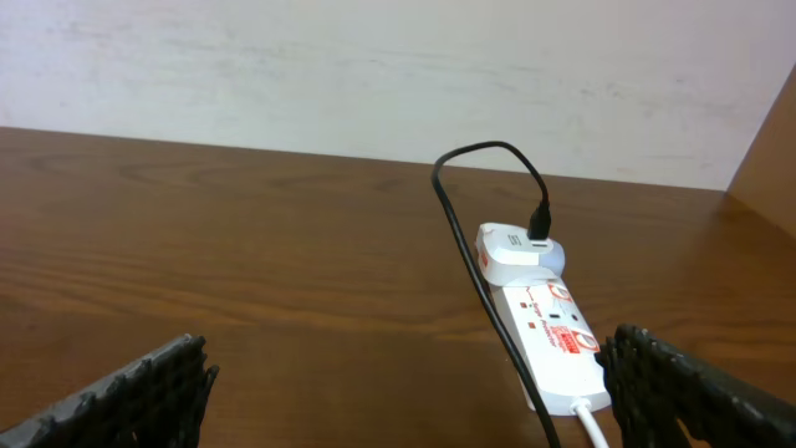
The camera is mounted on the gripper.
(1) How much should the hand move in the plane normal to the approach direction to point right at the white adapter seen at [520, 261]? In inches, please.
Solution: right: 4.1 inches and down: 4.0 inches
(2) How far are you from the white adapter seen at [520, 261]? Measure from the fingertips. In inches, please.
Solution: approximately 10.6 inches
